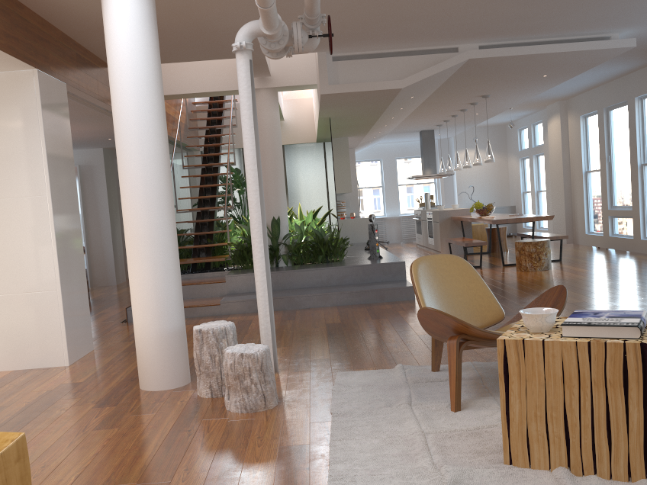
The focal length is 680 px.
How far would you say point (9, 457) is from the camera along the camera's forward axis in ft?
6.93

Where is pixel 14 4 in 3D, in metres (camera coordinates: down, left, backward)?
(-1.67, 2.17, -4.80)

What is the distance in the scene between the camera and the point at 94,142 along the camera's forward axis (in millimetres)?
10740

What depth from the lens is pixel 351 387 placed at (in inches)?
156

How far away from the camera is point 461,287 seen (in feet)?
13.3

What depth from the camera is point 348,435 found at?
10.3 feet

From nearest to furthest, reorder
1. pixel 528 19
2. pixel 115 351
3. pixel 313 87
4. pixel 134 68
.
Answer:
pixel 134 68
pixel 115 351
pixel 528 19
pixel 313 87

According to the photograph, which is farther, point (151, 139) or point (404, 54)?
point (404, 54)

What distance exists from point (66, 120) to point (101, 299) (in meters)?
4.52

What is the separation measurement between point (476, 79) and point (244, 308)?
416cm

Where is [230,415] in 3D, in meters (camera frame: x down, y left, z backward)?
(0.93, 0.50, -3.62)

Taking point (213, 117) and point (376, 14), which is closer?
point (376, 14)

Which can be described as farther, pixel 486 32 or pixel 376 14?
pixel 486 32

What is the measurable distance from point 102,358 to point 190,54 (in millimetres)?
3211

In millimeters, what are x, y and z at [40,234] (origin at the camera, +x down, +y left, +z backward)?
(-60, 2167, -5190)

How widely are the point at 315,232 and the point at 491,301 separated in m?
4.73

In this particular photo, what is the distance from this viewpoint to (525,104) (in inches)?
510

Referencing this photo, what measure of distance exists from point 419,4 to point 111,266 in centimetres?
779

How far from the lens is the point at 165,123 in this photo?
4.32 meters

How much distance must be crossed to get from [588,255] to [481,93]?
10.1 ft

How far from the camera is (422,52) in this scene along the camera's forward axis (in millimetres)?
7401

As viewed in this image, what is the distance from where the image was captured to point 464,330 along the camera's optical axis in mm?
3421

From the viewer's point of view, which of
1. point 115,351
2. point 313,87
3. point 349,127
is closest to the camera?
point 115,351
